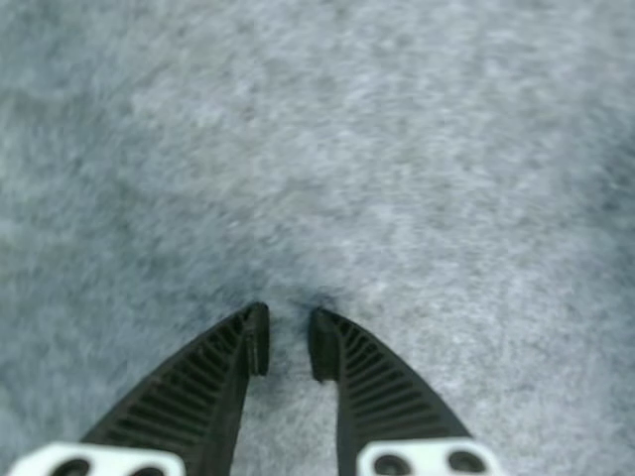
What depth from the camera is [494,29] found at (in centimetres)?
12.5

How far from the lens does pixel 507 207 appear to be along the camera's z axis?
13.1 cm

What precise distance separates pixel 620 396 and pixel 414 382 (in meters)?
0.084

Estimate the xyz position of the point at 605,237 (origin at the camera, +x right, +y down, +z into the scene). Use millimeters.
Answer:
(82, 0, 131)

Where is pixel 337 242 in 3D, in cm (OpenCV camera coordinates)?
(0.4, 0.1, 13.3)

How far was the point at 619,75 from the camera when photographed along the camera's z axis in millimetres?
125

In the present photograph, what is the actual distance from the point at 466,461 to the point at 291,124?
0.310ft

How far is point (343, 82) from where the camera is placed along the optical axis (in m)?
0.127

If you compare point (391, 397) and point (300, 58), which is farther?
point (300, 58)

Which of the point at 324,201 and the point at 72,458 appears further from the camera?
the point at 324,201

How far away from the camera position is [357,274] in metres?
0.134

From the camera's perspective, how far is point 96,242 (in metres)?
0.132

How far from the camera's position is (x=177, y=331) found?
5.28 inches

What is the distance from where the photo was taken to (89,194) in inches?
5.15

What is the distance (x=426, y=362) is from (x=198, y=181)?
0.286 ft

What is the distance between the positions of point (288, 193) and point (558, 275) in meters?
0.083

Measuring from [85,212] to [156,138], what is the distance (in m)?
0.030

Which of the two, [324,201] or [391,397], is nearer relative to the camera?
[391,397]

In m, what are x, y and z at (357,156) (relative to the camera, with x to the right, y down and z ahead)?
(0.010, -0.024, 0.130)

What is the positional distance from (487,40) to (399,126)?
3.4 centimetres

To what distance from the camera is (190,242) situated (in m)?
0.132
